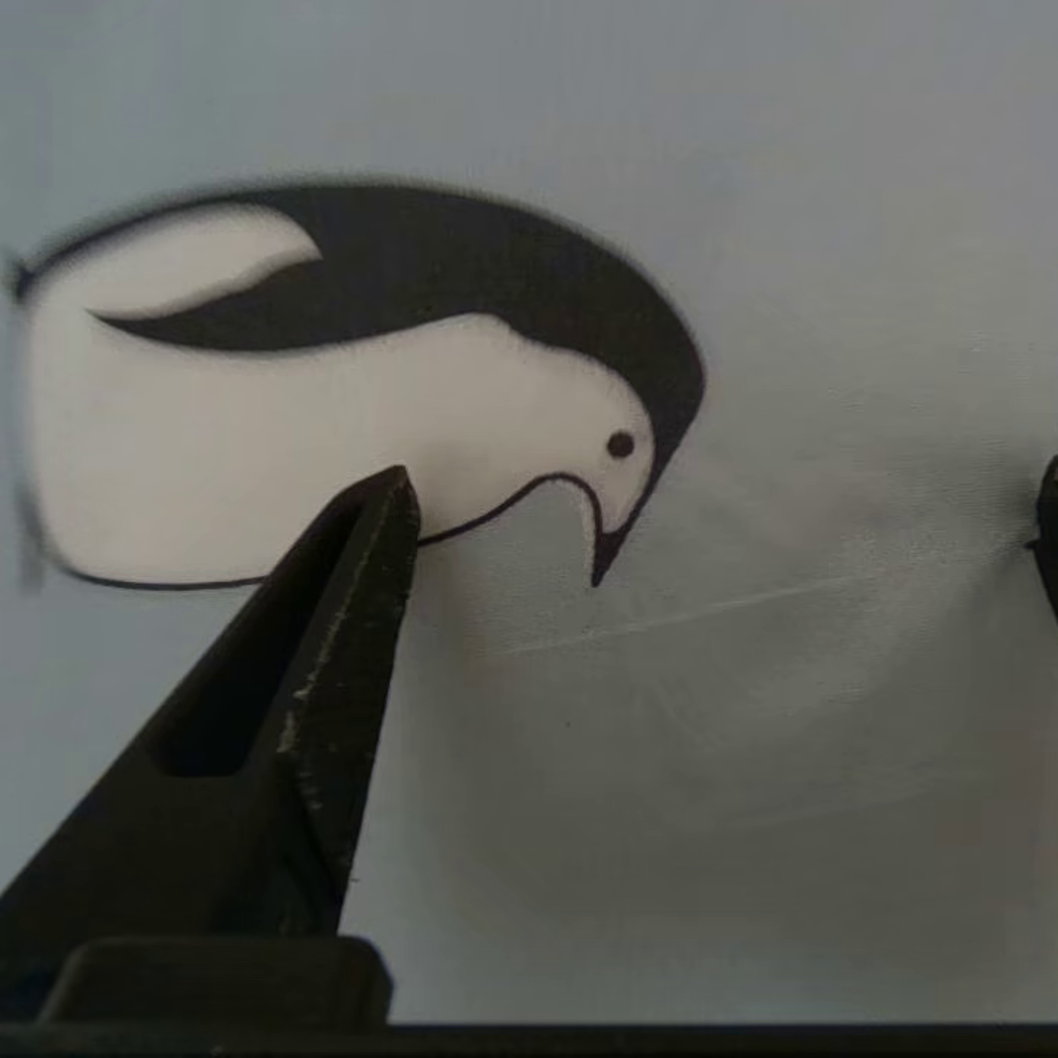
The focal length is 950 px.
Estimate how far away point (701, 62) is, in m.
0.145
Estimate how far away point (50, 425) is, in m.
0.154
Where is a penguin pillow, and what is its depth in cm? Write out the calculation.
Location: (303, 335)
Opposite edges: (27, 387), (703, 382)
Span in pixels = √((703 − 27)² + (387 − 382)²) = 676 px
True span ≈ 11.1 cm
Distance = focal length × true span / span in pixels = 950 × 11.1 / 676 = 15.6 cm
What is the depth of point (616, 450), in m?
0.144
